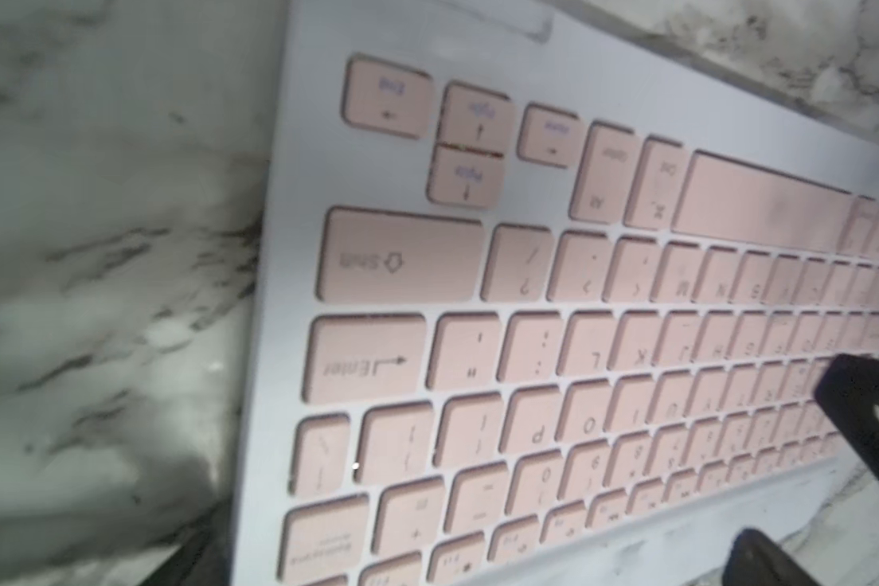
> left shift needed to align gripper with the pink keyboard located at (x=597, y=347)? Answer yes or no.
no
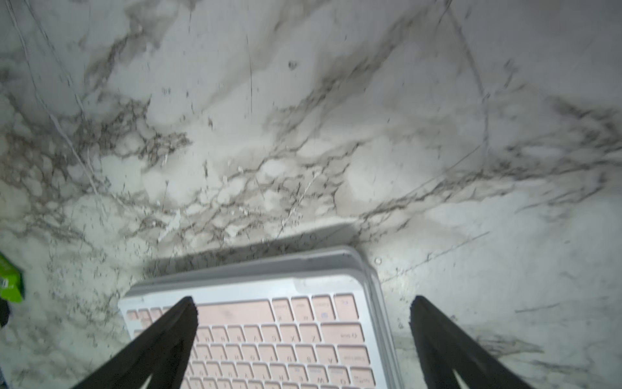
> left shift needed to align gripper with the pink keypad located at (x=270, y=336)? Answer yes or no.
yes
